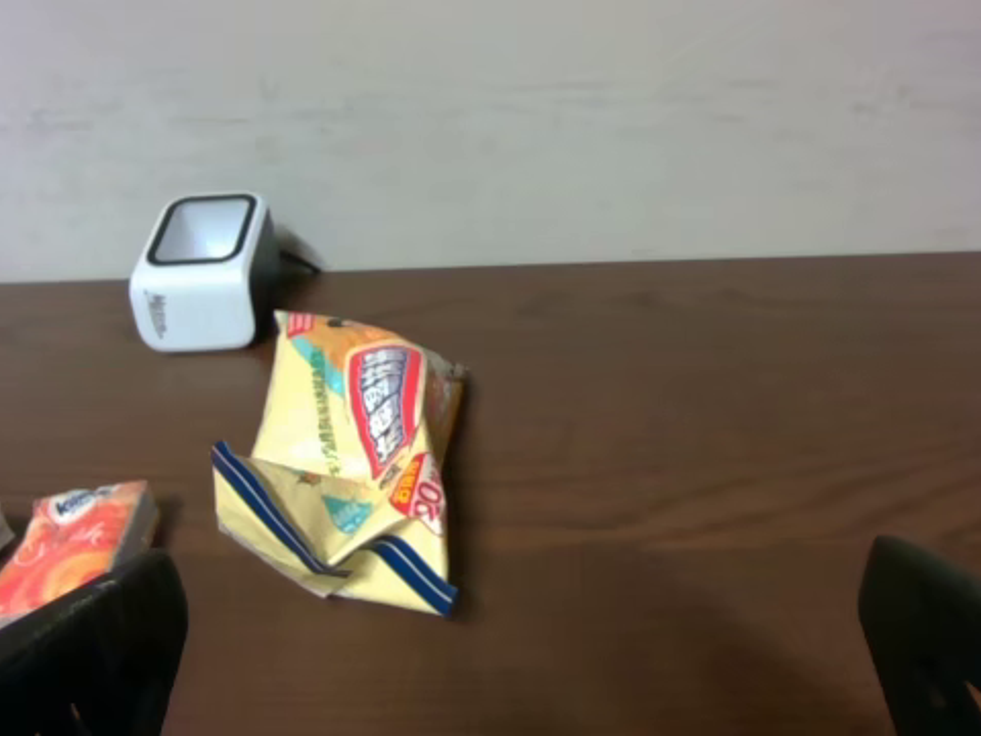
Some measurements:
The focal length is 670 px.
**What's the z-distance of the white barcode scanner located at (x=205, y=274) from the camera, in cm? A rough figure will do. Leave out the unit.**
47

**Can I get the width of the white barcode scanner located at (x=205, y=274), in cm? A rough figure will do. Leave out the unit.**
10

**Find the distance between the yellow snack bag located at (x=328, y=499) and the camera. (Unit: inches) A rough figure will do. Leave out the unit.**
11

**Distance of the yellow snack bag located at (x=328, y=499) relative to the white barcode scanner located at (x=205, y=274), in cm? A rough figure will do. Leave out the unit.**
26

